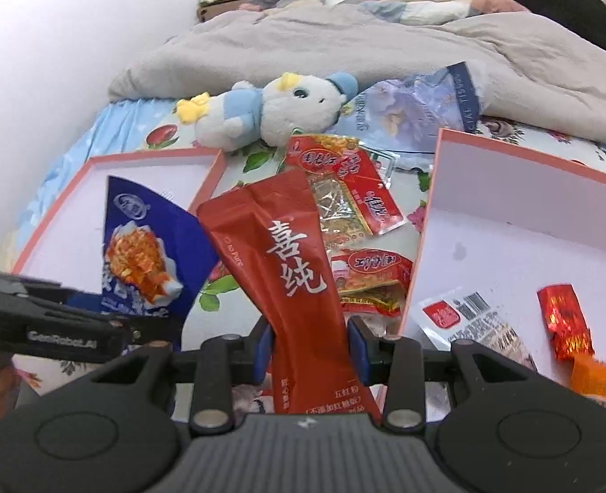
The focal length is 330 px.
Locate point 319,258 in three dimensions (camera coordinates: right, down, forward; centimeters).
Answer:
(0.7, 0.5, 14.2)

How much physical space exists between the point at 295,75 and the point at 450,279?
1.171 ft

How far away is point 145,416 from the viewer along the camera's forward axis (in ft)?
0.17

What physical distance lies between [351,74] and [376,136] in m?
0.15

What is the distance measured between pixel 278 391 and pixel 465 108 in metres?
0.40

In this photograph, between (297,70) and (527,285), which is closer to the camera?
(527,285)

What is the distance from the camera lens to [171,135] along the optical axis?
0.59 meters

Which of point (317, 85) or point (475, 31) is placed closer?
point (317, 85)

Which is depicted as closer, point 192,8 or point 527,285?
point 527,285

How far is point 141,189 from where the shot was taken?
21.4 cm

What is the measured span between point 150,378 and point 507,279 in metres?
0.37

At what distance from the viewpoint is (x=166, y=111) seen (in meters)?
0.67

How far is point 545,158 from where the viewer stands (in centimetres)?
27.5

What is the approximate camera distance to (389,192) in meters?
0.42

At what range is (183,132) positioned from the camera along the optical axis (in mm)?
592

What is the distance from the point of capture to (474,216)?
379mm

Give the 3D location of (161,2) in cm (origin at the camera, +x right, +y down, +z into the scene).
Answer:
(-71.5, -121.9, 119.8)

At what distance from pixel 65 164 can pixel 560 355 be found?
94.4cm

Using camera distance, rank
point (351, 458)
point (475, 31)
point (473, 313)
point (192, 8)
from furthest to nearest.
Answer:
point (192, 8) → point (475, 31) → point (473, 313) → point (351, 458)

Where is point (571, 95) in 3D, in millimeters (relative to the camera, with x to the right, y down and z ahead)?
(527, -298, 436)

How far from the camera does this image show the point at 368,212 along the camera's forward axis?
0.40 m

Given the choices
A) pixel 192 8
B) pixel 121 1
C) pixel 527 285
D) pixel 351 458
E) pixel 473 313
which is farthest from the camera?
pixel 192 8

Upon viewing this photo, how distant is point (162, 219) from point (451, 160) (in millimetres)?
298
